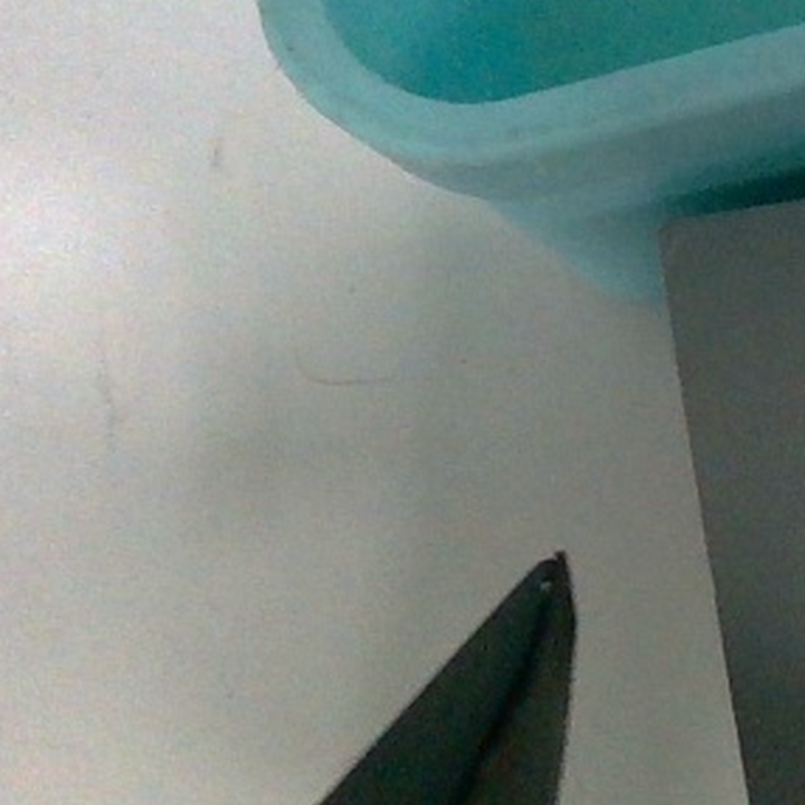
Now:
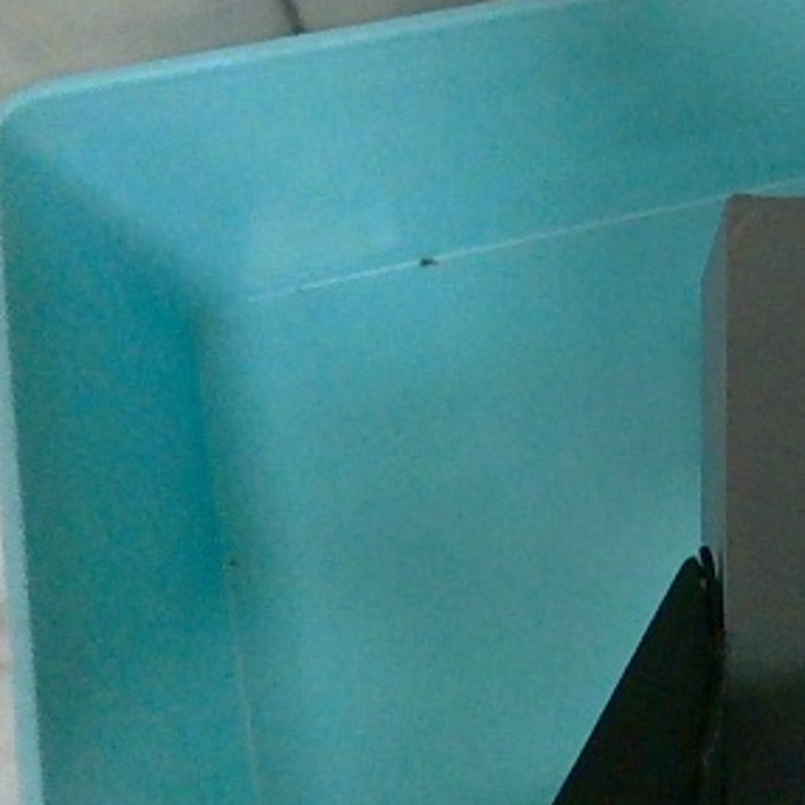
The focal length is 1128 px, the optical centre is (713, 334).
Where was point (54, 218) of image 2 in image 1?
out of view
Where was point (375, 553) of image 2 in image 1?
out of view
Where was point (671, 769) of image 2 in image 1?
on the gripper
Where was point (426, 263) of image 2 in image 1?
out of view
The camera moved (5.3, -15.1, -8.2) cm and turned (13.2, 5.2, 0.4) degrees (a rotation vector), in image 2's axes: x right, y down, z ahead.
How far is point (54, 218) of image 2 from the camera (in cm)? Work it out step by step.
Same point in image 1: out of view, so can't triangulate
Depth: about 23.9 cm
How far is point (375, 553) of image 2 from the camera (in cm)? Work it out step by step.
Same point in image 1: out of view, so can't triangulate
Depth: about 29.7 cm
